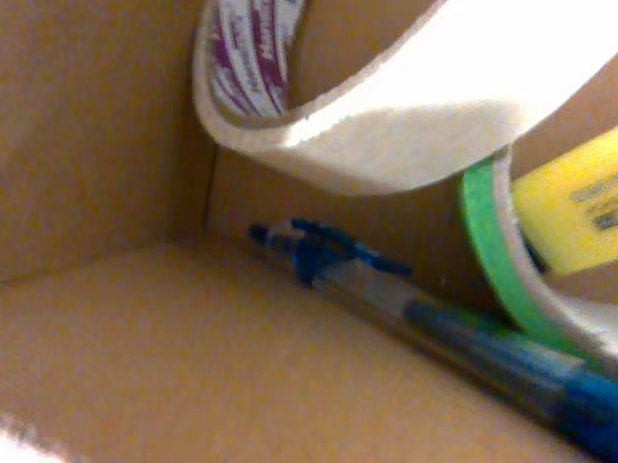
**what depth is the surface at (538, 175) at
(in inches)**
4.6 inches

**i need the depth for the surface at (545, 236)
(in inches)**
4.7 inches

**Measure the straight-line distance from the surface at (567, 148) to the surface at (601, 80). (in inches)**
0.7 inches

